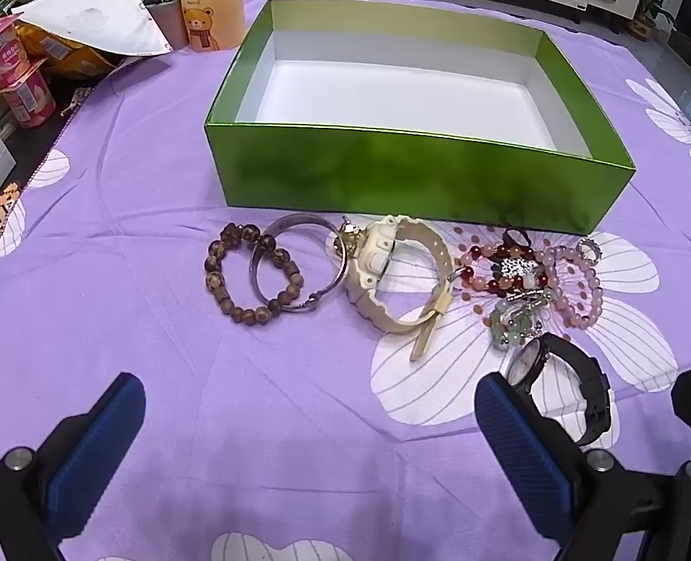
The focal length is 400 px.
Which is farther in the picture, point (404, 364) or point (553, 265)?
point (553, 265)

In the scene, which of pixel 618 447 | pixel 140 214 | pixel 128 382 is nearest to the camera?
pixel 128 382

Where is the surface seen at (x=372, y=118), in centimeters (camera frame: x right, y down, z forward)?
(2.5, -13.6, 31.8)

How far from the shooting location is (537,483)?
0.241 feet

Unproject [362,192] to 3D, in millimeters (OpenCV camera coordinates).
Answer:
(11, -55, 248)

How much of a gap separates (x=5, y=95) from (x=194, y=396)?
0.381m

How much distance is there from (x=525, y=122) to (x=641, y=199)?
0.137 meters

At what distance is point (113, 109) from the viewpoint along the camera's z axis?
1.058ft

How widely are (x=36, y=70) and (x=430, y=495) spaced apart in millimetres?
504

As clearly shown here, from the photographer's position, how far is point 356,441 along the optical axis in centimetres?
19.6

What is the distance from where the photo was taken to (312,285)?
0.787 feet

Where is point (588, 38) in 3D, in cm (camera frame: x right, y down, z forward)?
(42.0, -39.1, 48.8)

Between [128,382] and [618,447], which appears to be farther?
[618,447]

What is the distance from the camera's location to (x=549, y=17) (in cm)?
153.9

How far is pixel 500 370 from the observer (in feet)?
0.719

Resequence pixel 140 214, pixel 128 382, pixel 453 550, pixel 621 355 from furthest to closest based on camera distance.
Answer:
pixel 140 214, pixel 621 355, pixel 453 550, pixel 128 382

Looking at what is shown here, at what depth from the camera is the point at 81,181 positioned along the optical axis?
10.78 inches

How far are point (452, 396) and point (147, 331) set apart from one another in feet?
0.592

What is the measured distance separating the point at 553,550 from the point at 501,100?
376 mm

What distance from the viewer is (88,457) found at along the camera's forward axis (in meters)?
0.068

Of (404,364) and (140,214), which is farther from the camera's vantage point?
(140,214)

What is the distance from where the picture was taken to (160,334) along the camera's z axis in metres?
0.218

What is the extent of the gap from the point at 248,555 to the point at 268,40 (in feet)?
1.311
